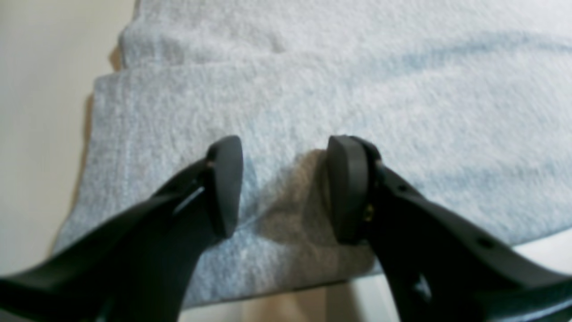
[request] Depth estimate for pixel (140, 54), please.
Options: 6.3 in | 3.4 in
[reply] 6.3 in
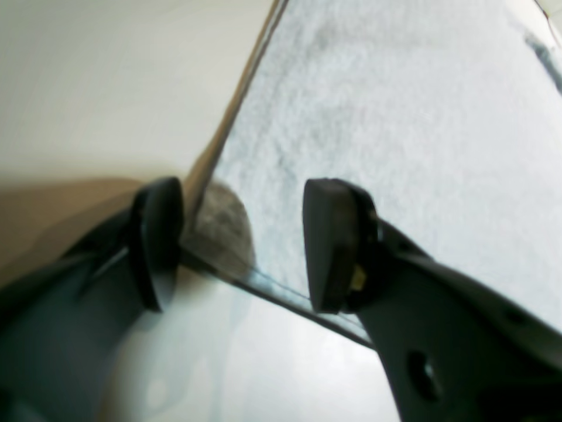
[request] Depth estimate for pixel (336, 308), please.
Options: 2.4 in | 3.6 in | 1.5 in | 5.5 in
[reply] 3.6 in
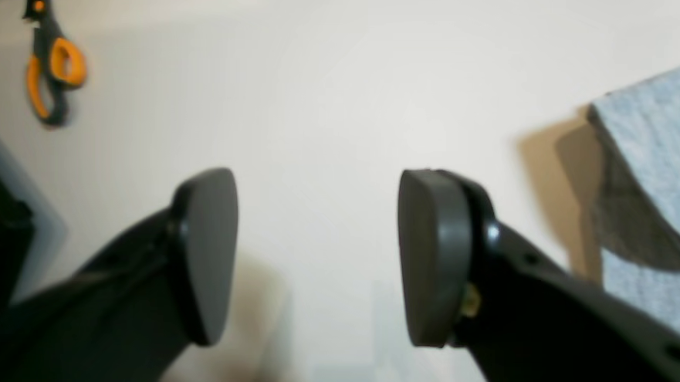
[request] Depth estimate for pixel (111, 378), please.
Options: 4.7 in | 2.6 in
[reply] 2.6 in
